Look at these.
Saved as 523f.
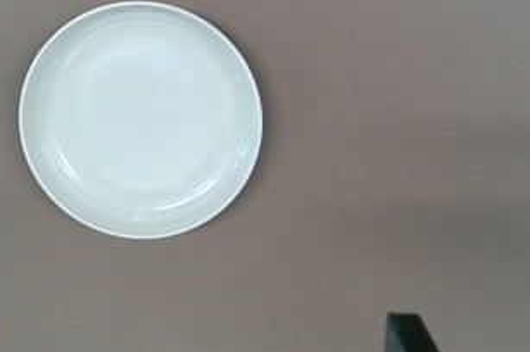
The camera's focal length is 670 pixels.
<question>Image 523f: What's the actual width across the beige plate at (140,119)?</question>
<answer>approx. 0.200 meters</answer>
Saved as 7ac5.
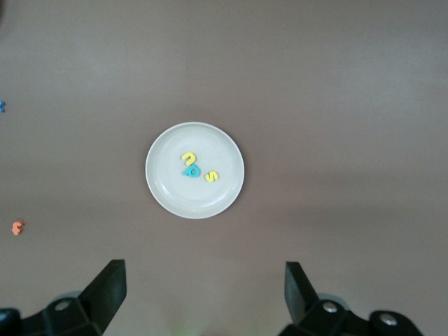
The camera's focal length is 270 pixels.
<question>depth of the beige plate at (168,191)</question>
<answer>approx. 0.567 meters</answer>
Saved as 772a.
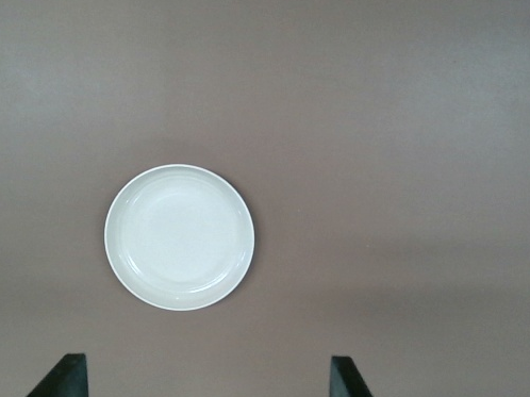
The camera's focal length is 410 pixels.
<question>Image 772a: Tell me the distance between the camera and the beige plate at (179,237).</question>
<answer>approx. 0.561 meters</answer>
